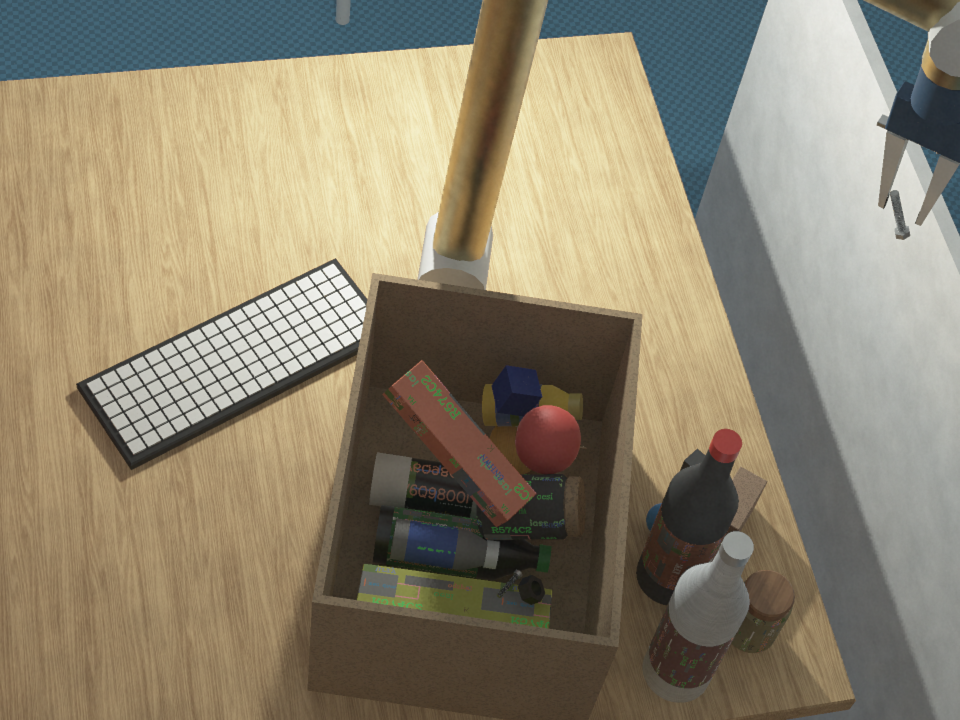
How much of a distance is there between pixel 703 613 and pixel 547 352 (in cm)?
38.5

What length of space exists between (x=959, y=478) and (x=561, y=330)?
521 millimetres

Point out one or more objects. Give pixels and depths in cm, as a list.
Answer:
- block (516,391): 189.6 cm
- bottle (699,623): 173.5 cm

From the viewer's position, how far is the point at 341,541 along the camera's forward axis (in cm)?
194.3

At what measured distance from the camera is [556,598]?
194.2 cm

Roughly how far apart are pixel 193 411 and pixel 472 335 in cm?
34.0

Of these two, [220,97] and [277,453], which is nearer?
[277,453]

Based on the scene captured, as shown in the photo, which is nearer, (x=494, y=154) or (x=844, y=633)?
(x=494, y=154)

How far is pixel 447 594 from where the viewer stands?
5.984 feet

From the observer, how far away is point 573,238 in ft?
7.314

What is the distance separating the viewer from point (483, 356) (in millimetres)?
1990

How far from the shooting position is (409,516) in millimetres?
1908

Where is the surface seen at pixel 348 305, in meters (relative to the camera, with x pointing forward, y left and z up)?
(2.118, 0.161, 0.067)

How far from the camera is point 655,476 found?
2.046 meters

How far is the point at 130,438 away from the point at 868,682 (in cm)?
107.8

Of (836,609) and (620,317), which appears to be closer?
(620,317)

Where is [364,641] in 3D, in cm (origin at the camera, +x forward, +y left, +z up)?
(173.4, 11.6, -28.2)

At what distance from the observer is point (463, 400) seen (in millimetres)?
2072
